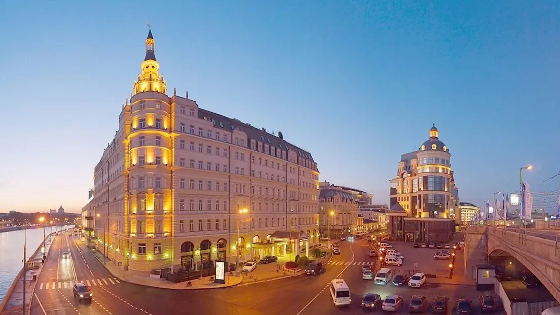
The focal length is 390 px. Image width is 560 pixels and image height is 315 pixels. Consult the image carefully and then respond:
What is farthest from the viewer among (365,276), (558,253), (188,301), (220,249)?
(220,249)

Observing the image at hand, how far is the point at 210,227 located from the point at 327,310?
3198 centimetres

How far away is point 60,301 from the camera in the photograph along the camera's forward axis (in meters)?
42.3

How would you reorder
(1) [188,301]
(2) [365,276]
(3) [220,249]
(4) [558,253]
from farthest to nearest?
(3) [220,249], (2) [365,276], (1) [188,301], (4) [558,253]

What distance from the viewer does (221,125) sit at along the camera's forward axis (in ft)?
230

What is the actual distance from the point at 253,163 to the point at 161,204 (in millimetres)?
23221

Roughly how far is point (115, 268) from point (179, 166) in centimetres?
2026

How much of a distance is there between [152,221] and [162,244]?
3681mm

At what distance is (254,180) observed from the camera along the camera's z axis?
75940mm

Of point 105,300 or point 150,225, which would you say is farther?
point 150,225

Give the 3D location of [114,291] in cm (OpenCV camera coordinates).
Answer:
(-1989, 1614, 4686)

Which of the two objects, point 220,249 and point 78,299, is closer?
point 78,299

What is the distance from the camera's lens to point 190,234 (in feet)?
200

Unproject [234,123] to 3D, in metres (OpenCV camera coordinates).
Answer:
(-8.82, -6.49, 75.32)

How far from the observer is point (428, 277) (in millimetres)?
56067

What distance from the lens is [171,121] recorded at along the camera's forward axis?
60229 mm

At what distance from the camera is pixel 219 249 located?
220 ft

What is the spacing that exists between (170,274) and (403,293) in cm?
3045

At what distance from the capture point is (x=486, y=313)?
3669 cm

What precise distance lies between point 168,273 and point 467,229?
44.4 metres

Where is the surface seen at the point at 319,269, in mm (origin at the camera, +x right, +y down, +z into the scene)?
(6012, 17391, 60543)

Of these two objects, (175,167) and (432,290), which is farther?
(175,167)

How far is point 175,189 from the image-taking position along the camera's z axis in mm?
58764
